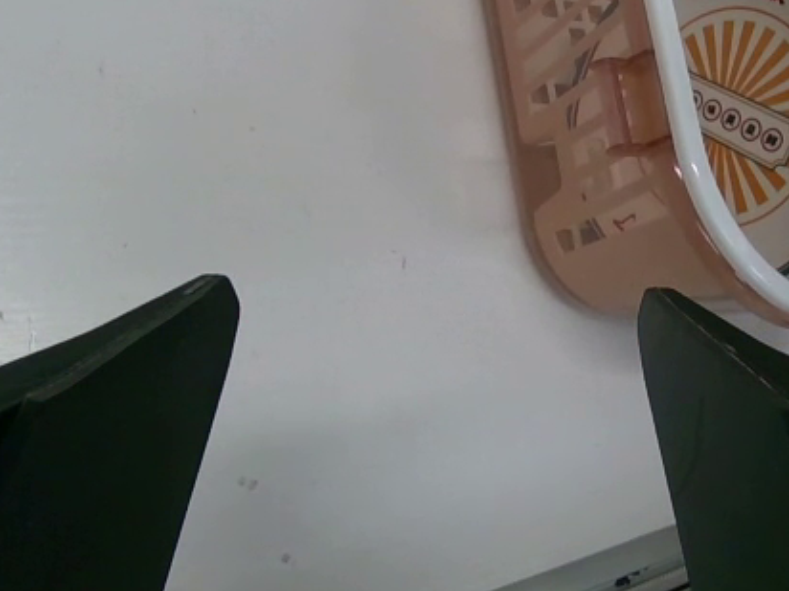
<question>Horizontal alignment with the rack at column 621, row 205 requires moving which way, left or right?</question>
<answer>right</answer>
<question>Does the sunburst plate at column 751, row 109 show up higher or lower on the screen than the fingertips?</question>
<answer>higher</answer>
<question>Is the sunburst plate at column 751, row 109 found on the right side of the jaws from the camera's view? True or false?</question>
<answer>true</answer>
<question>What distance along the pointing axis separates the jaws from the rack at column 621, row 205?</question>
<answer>approximately 165 millimeters</answer>
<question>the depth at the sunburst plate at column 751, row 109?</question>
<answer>approximately 408 millimeters</answer>
